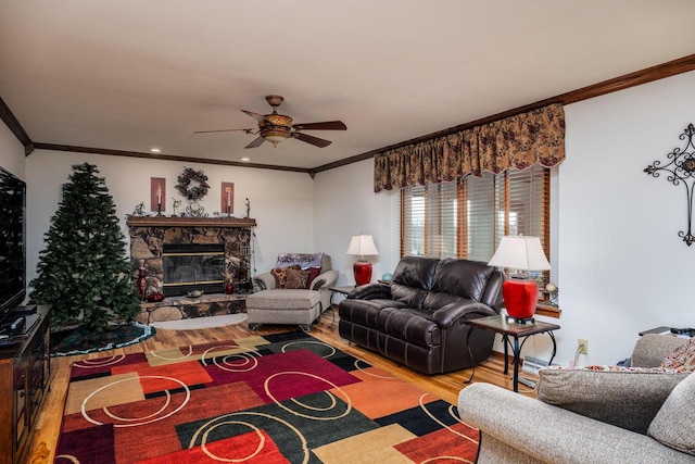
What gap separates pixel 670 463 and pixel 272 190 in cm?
673

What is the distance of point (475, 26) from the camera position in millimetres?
2412

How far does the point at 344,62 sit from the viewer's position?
9.59 ft

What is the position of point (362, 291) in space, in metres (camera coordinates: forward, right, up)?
(4.88, 0.17, -0.68)

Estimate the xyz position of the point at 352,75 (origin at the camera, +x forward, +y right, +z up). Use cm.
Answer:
(317, 4, 116)

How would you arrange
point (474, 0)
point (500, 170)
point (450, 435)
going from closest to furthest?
point (474, 0) < point (450, 435) < point (500, 170)

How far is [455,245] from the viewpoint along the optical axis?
496 cm

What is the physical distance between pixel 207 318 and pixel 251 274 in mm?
1177

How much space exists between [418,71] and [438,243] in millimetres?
2581

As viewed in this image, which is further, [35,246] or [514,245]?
[35,246]

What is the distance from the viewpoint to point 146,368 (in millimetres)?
3945

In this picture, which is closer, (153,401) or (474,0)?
(474,0)

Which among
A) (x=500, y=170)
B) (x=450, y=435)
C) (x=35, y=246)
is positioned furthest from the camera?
(x=35, y=246)

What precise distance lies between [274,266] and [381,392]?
172 inches

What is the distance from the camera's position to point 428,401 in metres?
3.20

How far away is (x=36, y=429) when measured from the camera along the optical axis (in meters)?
2.75

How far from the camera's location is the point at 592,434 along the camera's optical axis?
4.36ft

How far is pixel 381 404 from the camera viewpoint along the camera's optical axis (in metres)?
3.13

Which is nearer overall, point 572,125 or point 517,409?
point 517,409

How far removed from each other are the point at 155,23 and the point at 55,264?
4072mm

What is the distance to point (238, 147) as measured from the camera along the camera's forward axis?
19.1 feet

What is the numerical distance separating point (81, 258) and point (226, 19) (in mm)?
4222

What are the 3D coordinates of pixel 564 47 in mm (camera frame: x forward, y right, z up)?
(2678, 1359, 1158)
